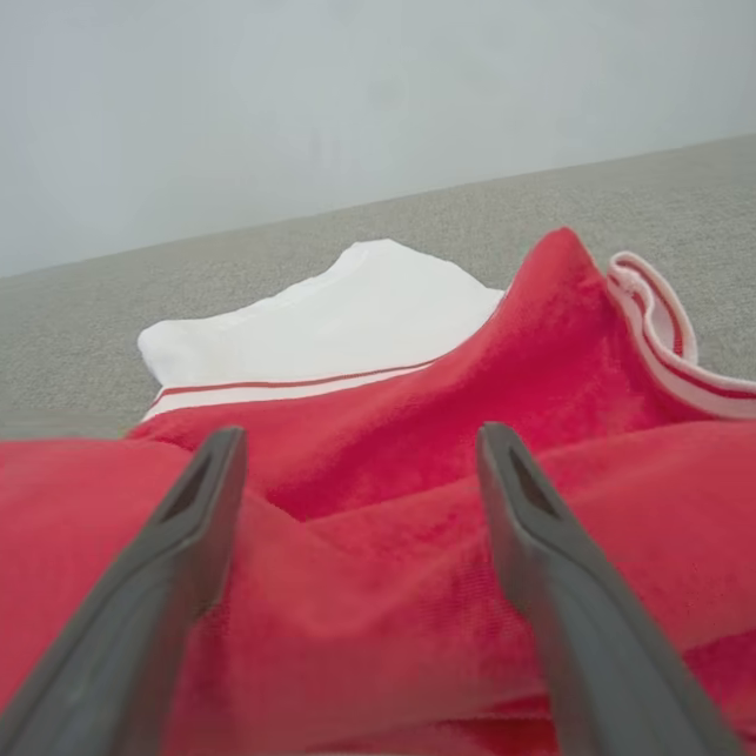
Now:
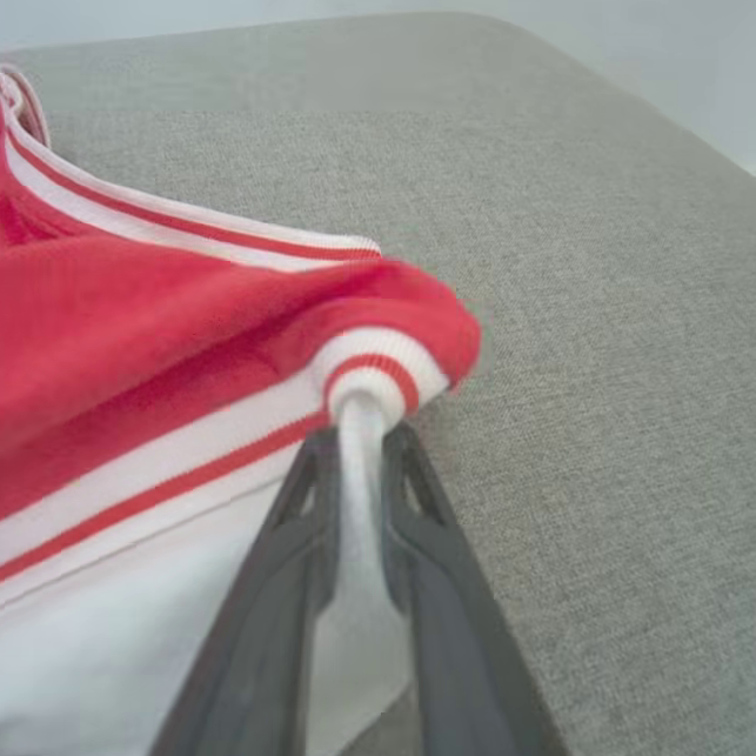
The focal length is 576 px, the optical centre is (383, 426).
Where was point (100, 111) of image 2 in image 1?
[668, 275]
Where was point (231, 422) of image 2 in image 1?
out of view
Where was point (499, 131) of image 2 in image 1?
out of view
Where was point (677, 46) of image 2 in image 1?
out of view
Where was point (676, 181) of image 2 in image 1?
out of view
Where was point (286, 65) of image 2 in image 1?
out of view
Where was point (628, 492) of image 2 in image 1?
out of view
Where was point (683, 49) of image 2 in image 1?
out of view
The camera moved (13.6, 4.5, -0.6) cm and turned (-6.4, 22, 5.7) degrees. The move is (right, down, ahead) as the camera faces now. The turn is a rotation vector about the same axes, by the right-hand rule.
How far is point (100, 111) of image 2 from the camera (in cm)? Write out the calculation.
In image 1: (668, 275)
Lens distortion: small
Without the rotation = (668, 275) rotated by (6.4, -22, -5.7) degrees = (414, 207)
Parallax in x = 414 − 100 = 314 px
Pixels from centre = 414 − 383 = 31 px
Depth = (focal length × move right − pixels from centre × move ahead) / parallax = (576 × 13.6 − 31 × (-0.6)) / 314 = (7833.6 − (-18.6)) / 314 = 7852.2 / 314 = 25.0 cm
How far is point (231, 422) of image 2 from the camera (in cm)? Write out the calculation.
In image 1: out of view, so can't triangulate
Depth ≈ 13.3 cm
